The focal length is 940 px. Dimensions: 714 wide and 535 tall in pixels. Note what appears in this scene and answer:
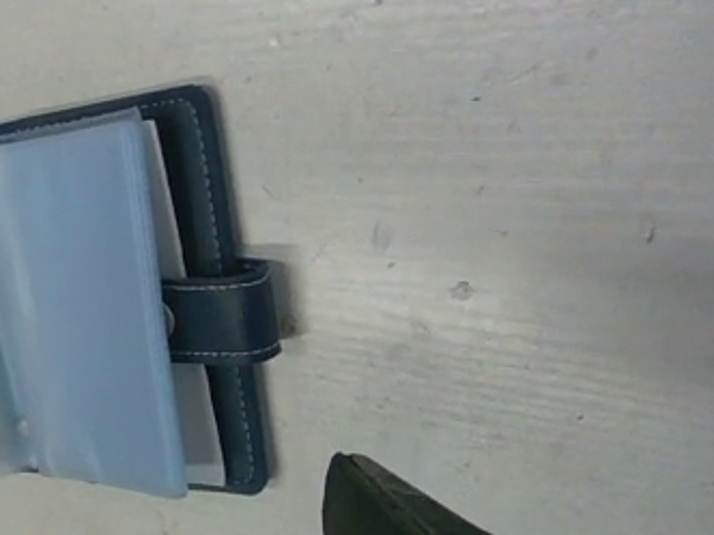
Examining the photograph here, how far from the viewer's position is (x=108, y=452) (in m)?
0.240

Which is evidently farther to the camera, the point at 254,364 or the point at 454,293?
the point at 254,364

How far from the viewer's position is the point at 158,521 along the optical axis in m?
0.261

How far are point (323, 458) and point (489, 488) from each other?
0.040m

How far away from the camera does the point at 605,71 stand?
0.650 ft

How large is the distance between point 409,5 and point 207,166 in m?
0.057

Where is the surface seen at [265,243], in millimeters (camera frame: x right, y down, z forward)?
(-23, -6, 230)

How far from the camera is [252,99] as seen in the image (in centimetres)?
22.2

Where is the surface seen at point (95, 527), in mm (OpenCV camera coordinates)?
(-78, 79, 270)

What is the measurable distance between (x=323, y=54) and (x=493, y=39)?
0.118ft

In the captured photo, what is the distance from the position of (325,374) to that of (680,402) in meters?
0.076

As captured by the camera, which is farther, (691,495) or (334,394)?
(334,394)

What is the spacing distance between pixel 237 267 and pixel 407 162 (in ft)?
0.158

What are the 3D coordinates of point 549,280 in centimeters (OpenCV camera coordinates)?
(3.9, 0.3, 21.0)

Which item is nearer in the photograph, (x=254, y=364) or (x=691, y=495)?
(x=691, y=495)

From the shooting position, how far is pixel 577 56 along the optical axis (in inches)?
7.84

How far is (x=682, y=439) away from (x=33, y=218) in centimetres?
16.0

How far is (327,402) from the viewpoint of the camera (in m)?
0.234

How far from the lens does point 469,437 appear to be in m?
0.224

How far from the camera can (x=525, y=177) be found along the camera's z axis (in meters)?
0.207

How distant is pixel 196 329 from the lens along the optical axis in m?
0.225
